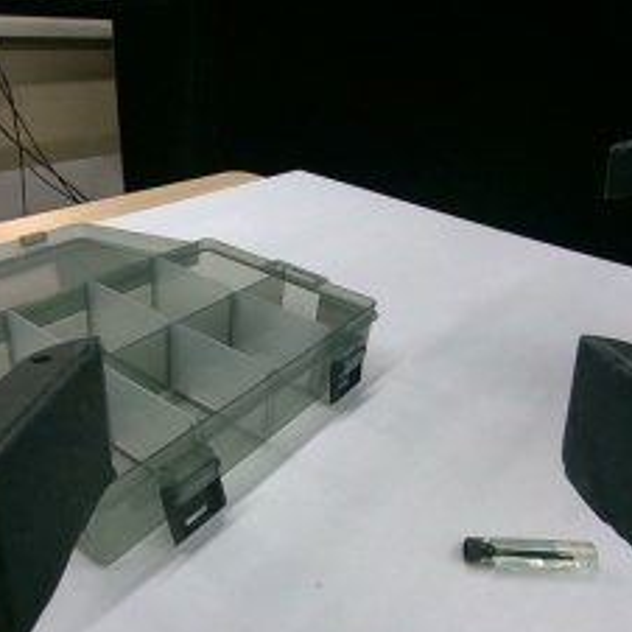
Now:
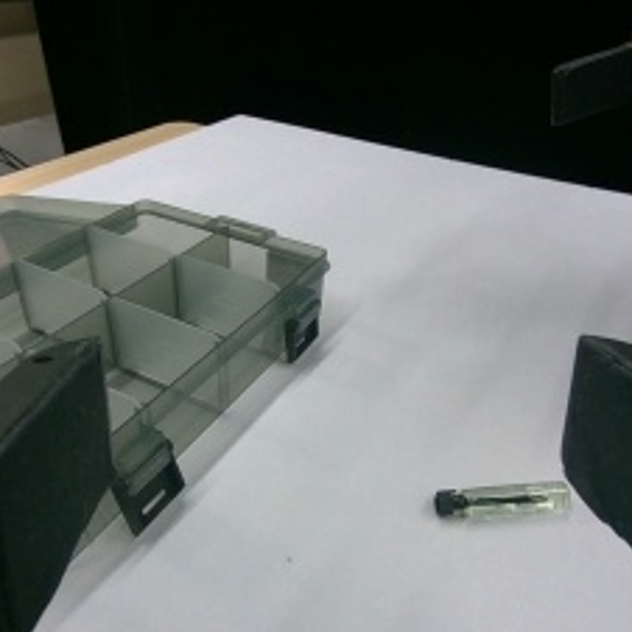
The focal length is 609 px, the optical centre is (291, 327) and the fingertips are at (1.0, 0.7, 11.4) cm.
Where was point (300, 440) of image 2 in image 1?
[337, 475]
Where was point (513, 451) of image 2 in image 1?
[543, 509]
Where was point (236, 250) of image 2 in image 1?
[290, 292]
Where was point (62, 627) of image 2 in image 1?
[98, 624]
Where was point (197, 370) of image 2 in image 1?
[245, 399]
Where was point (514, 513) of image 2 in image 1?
[541, 567]
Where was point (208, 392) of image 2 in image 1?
[252, 421]
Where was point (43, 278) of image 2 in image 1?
[112, 299]
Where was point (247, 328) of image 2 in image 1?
[295, 365]
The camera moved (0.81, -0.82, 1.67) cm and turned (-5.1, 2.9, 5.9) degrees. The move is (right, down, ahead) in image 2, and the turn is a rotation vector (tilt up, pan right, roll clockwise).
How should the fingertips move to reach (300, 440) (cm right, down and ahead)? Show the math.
Match in image 1: (337, 475)
Lens distortion: small
Corrected for the turn = (337, 475) rotated by (5.1, -2.9, -5.9) degrees = (318, 415)
Shift in y = 415 − 440 = -25 px
Pixels from centre = 415 − 327 = 88 px
Depth = (focal length × move down − pixels from centre × move ahead) / shift = (609 × (-0.82) − 88 × 1.67) / (-25) = (-499.38 − 146.96) / (-25) = -646.34 / (-25) = 25.9 cm
Right of the camera = (x − centre x) × depth / focal length = (300 − 291) × 25.9 / 609 = 0.4 cm
Down from the camera = (y − centre y) × depth / focal length = (440 − 327) × 25.9 / 609 = 4.8 cm
Offset = (right, down, depth) − fingertips = (0.4, 4.8, 25.9) − (1.0, 0.7, 11.4) = (-0.6, 4.1, 14.5) cm
Would closing now pinch that exact spot? no
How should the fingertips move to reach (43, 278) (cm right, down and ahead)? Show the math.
Match in image 1: (112, 299)
Lens distortion: small
Corrected for the turn = (112, 299) rotated by (5.1, -2.9, -5.9) degrees = (72, 264)
Shift in x = 72 − 43 = 29 px
Pixels from centre = 72 − 291 = -219 px
Depth = (focal length × move right − pixels from centre × move ahead) / shift = (609 × 0.81 − (-219) × 1.67) / 29 = (493.29 − (-365.73)) / 29 = 859.02 / 29 = 29.6 cm
Right of the camera = (x − centre x) × depth / focal length = (43 − 291) × 29.6 / 609 = -12.1 cm
Down from the camera = (y − centre y) × depth / focal length = (278 − 327) × 29.6 / 609 = -2.4 cm
Offset = (right, down, depth) − fingertips = (-12.1, -2.4, 29.6) − (1.0, 0.7, 11.4) = (-13.1, -3.1, 18.2) cm
Would closing now pinch that exact spot? no
